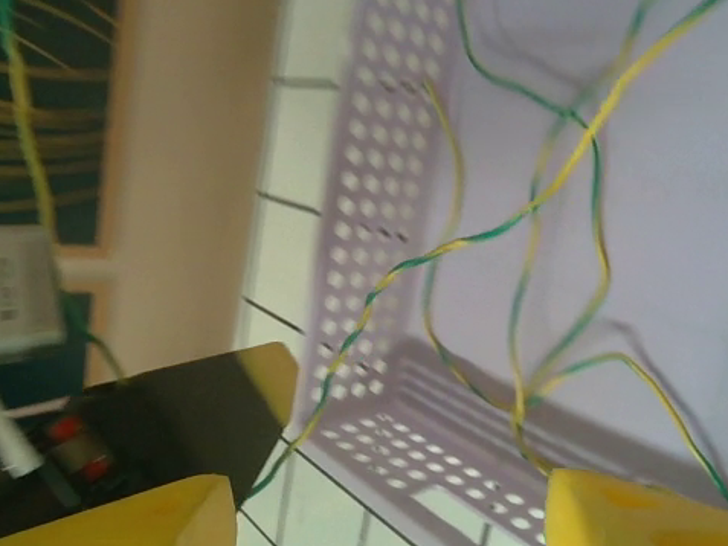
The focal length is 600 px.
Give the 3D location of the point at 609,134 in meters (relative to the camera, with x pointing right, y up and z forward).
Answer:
(0.123, 0.069, 0.299)

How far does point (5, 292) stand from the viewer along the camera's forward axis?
190 mm

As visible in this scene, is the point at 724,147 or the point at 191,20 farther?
the point at 191,20

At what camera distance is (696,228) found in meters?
0.27

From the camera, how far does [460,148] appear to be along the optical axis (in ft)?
1.22

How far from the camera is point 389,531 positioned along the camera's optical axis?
42.4 cm

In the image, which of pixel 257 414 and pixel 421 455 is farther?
pixel 421 455

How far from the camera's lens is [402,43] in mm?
344

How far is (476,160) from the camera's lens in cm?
36.1

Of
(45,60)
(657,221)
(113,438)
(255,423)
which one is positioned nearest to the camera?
(113,438)

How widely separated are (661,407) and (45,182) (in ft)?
1.63

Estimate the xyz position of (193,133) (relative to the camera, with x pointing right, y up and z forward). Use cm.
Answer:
(-16.4, 13.4, 58.3)

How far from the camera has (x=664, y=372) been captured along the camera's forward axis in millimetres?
279

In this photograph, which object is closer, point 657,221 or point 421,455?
point 657,221

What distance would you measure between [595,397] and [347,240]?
0.16m

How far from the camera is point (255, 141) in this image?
0.56 m

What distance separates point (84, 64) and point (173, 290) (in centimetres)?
22.3

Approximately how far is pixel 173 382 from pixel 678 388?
22.2 cm

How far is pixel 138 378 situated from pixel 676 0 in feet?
0.92

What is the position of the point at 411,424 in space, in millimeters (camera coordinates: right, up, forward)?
(31, -98, 389)

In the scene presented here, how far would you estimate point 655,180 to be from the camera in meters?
0.28

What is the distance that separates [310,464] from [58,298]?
1.103 feet

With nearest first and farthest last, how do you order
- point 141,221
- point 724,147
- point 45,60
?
point 724,147, point 45,60, point 141,221
